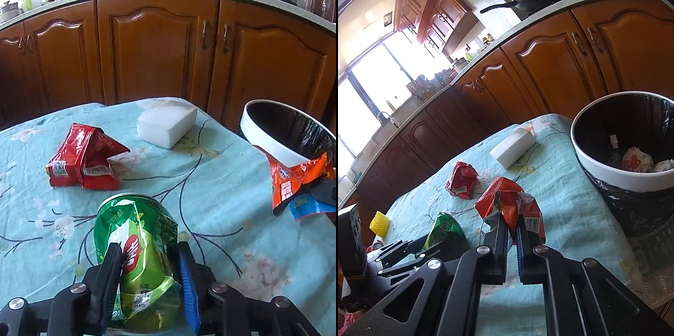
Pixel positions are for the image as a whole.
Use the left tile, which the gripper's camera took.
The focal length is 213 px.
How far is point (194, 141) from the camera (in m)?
0.260
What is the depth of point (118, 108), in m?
0.331
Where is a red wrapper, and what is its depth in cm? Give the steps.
Pixel: (85, 162)
Opposite edges: (79, 185), (98, 127)
Size in pixels = √((98 - 79)² + (185 - 127)²) = 61 px
Actual size ≈ 6.1 cm
Distance = focal length · actual size / size in pixels = 213 · 6.1 / 61 = 21.3 cm
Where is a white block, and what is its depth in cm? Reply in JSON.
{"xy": [166, 125], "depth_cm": 23.5}
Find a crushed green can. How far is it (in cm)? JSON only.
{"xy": [137, 234], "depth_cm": 11.0}
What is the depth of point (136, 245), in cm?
10.6
